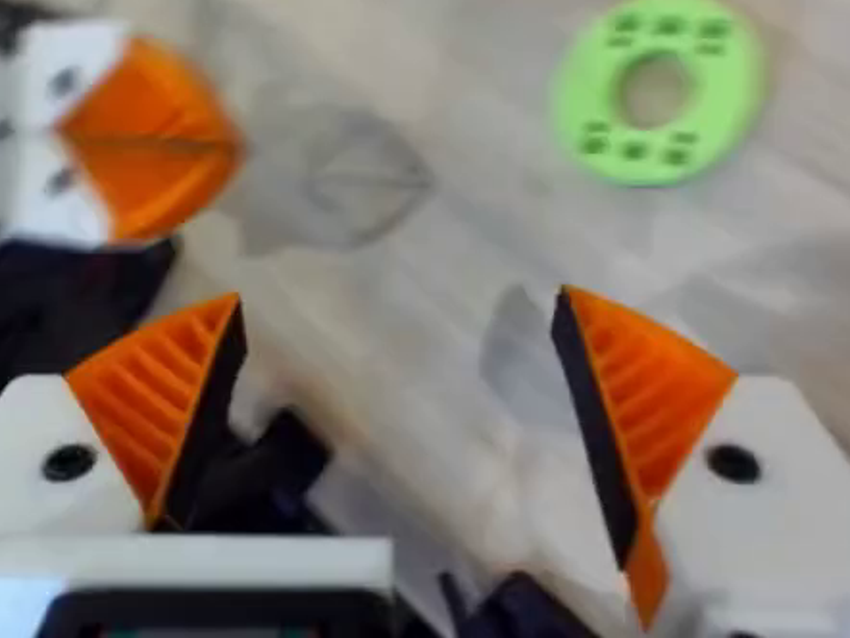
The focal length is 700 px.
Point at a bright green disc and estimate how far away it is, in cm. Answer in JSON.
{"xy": [654, 87], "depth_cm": 34.0}
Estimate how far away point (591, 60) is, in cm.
33.8
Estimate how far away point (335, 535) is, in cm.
44.4
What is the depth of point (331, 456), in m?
0.442
